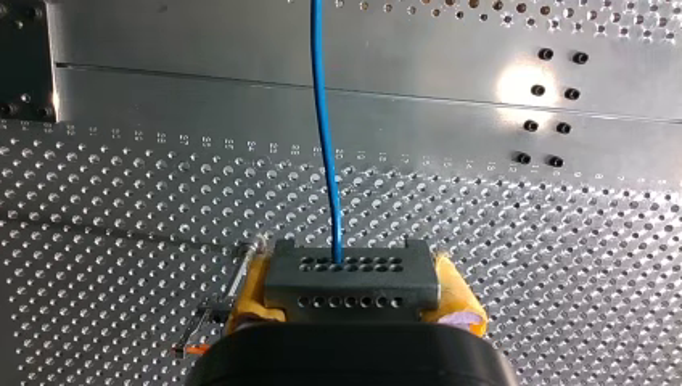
the depth at the spot at (86, 259) in mm?
=> 471
Which is closest to the camera between the spot at (558, 340) and the spot at (110, 116)?
=> spot at (110, 116)
For this image, determine the depth of the spot at (481, 224). In mm, please.
=> 462
If I drew a straight line from the spot at (637, 92) to the spot at (481, 224), how long would it be in mm?
=> 175
How far from the camera would you say the spot at (637, 92) is in mm?
=> 424
how far away is the spot at (306, 214) from the camera in this shot
In mm, please.
=> 457
Say the depth of the spot at (123, 78). In mm, please.
=> 419
